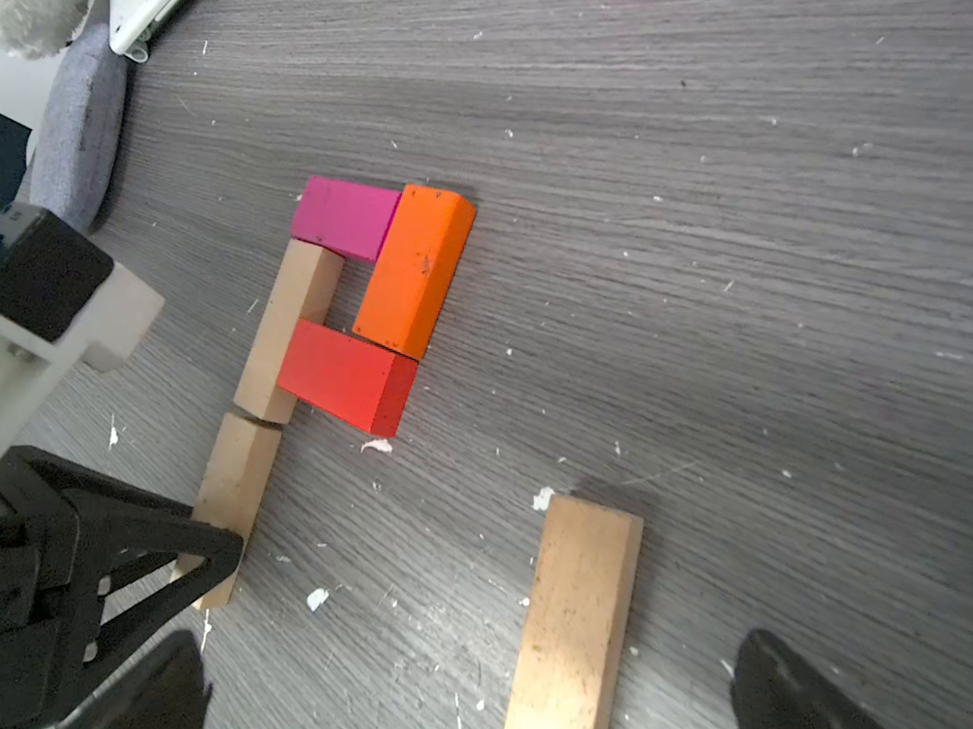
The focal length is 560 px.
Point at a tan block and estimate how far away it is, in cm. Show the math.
Pixel: (570, 646)
Endpoints: (519, 655), (616, 672)
Size in the image = sqrt((616 - 519)^2 + (672 - 655)^2) = 98 px
Actual size: about 2.6 cm
Depth = focal length * actual size / size in the image = 560 * 2.6 / 98 = 14.9 cm
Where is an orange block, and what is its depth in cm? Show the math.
Pixel: (433, 218)
Endpoints: (386, 345), (443, 191)
Size in the image = sqrt((443 - 386)^2 + (345 - 191)^2) = 164 px
Actual size: about 5.9 cm
Depth = focal length * actual size / size in the image = 560 * 5.9 / 164 = 20.1 cm
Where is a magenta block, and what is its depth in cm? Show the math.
Pixel: (344, 212)
Endpoints: (331, 250), (355, 183)
Size in the image = sqrt((355 - 331)^2 + (250 - 183)^2) = 71 px
Actual size: about 2.9 cm
Depth = focal length * actual size / size in the image = 560 * 2.9 / 71 = 22.9 cm
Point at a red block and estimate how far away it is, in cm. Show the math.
Pixel: (344, 373)
Endpoints: (333, 414), (360, 340)
Size in the image = sqrt((360 - 333)^2 + (414 - 340)^2) = 79 px
Actual size: about 2.9 cm
Depth = focal length * actual size / size in the image = 560 * 2.9 / 79 = 20.6 cm
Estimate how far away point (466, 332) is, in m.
0.21
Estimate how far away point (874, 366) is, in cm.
14.0
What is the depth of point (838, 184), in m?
0.15
